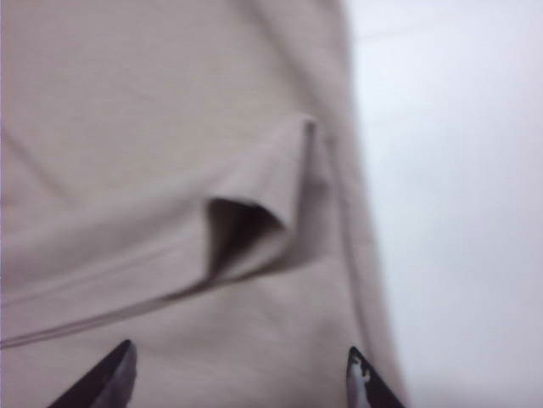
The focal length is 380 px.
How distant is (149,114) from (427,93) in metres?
0.127

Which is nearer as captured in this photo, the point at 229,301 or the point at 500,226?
the point at 500,226

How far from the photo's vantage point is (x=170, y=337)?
0.181m

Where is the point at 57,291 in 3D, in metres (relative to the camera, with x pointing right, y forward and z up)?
(-0.120, 0.212, -0.049)

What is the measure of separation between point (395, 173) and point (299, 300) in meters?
0.062

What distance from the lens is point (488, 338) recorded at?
12.8 cm

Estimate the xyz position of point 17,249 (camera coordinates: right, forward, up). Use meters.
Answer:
(-0.150, 0.224, -0.027)

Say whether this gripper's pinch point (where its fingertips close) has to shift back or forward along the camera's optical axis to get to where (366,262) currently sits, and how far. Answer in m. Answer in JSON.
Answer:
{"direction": "forward", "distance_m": 0.049}

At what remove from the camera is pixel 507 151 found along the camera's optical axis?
12.6 centimetres

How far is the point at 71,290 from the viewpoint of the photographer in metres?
0.207

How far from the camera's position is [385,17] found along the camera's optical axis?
0.144 metres

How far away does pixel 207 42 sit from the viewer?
17.7 centimetres

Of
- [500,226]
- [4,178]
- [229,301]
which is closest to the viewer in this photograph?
[500,226]

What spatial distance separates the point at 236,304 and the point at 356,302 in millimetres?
53

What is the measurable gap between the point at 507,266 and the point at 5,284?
256mm

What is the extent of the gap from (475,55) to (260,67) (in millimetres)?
82

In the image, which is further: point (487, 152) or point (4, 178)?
point (4, 178)

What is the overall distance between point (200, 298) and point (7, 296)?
0.136 meters

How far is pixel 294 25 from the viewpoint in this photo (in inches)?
6.27

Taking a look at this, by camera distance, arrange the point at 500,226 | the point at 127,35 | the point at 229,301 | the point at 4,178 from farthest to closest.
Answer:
the point at 4,178
the point at 127,35
the point at 229,301
the point at 500,226

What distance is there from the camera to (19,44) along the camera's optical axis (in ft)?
0.762

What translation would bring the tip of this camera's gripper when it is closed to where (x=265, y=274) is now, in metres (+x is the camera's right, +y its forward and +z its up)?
(0.005, 0.066, 0.007)

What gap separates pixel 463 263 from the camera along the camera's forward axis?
0.131 meters

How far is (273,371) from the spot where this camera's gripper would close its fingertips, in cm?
7.1

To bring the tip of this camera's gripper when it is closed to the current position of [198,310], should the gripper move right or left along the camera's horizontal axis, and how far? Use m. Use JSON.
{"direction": "left", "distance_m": 0.026}

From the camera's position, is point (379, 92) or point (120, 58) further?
point (120, 58)

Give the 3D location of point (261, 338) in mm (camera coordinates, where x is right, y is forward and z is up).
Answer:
(-6, 162, -57)
